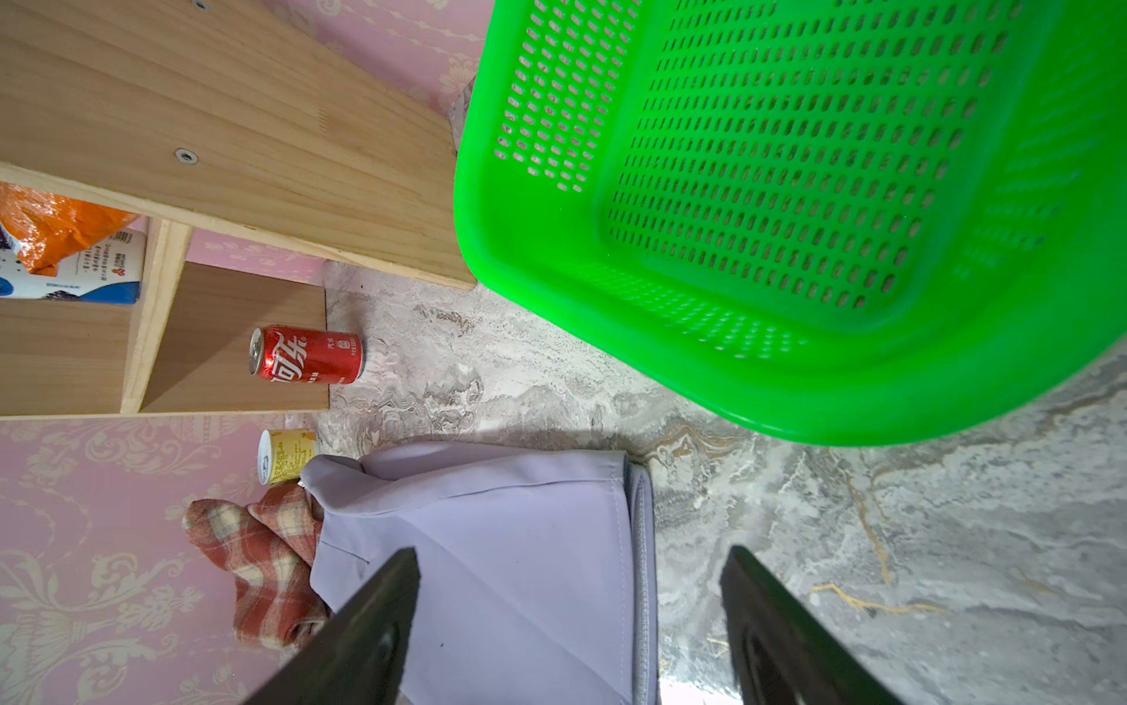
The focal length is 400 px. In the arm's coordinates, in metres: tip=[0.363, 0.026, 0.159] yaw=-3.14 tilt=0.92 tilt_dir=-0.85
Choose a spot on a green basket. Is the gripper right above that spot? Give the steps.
Green basket: at (807, 201)
Where the gripper would land: (753, 492)
Gap right in the picture ≈ 0.039 m
Gap up in the picture ≈ 0.133 m
Picture right, in the arm's axes = (cos(yaw), sin(yaw)) = (cos(-3.14), sin(-3.14)) = (-1.000, -0.002)
Picture up, in the arm's axes = (-sin(yaw), cos(yaw)) = (0.002, -1.000)
Move = gap right * picture right + gap up * picture up = 0.039 * (-1.000, -0.002) + 0.133 * (0.002, -1.000) = (-0.039, -0.133) m
Goal = tip + move = (0.363, 0.026) + (-0.039, -0.133) = (0.324, -0.107) m
Distance to move = sqrt((-0.039)^2 + (-0.133)^2) = 0.139 m
Lined up (within 0.02 m)? 0.139 >= 0.02, so no
